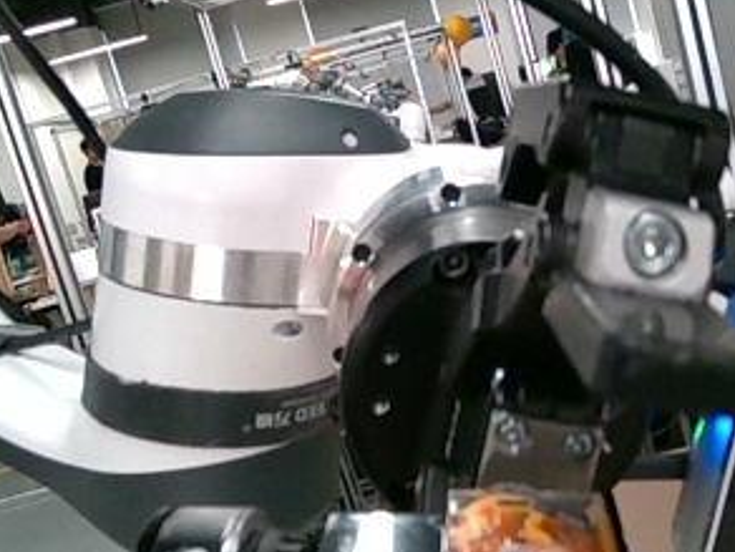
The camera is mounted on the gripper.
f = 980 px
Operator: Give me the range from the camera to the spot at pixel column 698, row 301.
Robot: About 19.9 cm from the camera.
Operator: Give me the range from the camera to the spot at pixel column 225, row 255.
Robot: About 29.6 cm from the camera.
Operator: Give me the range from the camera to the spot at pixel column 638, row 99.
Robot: About 20.4 cm from the camera.
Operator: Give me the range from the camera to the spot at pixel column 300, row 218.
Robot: About 29.3 cm from the camera.
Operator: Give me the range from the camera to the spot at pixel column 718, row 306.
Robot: About 20.3 cm from the camera.
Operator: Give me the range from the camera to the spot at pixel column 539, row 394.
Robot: About 25.7 cm from the camera.
